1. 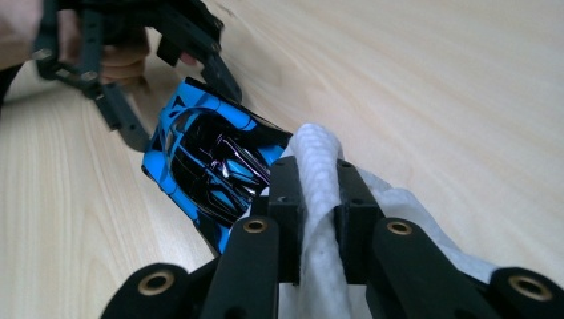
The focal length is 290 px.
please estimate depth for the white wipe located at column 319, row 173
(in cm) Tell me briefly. Looks like 9.2 cm.
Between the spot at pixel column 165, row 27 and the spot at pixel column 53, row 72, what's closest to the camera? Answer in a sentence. The spot at pixel column 53, row 72 is in front.
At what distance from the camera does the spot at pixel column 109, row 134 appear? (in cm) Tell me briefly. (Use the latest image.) About 24.1 cm from the camera.
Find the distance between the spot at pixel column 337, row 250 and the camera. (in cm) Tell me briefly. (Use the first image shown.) Looks like 7.7 cm.
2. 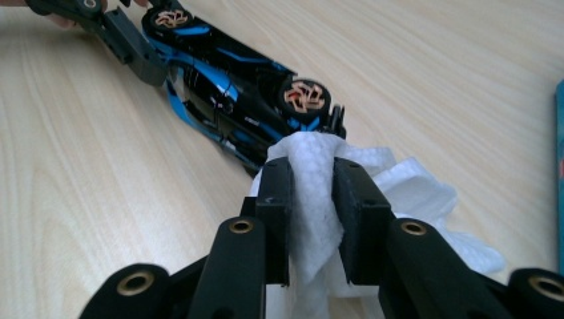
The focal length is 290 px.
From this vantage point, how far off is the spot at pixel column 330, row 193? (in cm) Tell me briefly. Roughly 9.1 cm from the viewpoint.
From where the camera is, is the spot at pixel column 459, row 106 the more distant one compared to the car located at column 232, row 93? Yes
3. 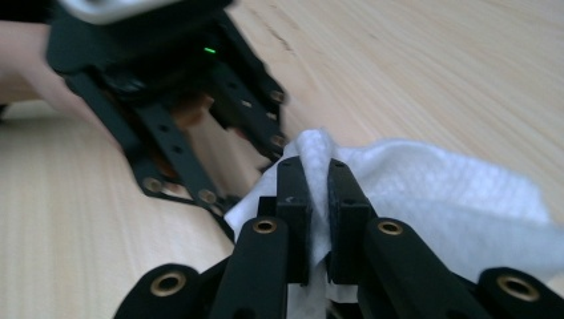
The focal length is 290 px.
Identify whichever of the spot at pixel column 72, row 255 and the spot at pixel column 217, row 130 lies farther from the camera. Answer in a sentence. I think the spot at pixel column 217, row 130.
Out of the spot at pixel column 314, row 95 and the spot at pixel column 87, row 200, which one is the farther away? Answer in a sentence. The spot at pixel column 314, row 95 sits farther back.
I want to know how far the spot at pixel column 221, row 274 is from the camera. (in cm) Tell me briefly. Around 6.4 cm.
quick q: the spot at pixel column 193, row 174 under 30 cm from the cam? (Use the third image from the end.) Yes
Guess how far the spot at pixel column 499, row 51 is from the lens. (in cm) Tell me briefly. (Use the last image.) Roughly 26.1 cm from the viewpoint.
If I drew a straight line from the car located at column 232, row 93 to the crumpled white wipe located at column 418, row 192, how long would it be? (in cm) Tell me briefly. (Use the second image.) Just about 10.0 cm.
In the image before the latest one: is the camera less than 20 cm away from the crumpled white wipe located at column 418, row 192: Yes
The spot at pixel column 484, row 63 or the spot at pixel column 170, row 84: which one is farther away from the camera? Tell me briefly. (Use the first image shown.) The spot at pixel column 170, row 84, by depth.
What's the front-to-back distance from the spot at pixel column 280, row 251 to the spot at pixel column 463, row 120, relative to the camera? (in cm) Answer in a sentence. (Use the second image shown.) It's 12.4 cm deeper.
